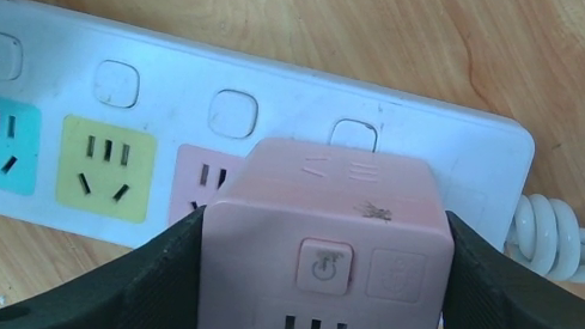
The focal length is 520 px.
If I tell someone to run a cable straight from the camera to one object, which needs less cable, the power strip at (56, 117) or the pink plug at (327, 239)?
the pink plug

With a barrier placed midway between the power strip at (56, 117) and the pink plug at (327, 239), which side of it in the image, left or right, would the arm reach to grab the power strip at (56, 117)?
left

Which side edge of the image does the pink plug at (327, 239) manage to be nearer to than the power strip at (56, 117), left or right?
right

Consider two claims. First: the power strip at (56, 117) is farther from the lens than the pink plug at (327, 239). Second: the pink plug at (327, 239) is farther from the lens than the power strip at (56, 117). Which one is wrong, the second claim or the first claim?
the second claim

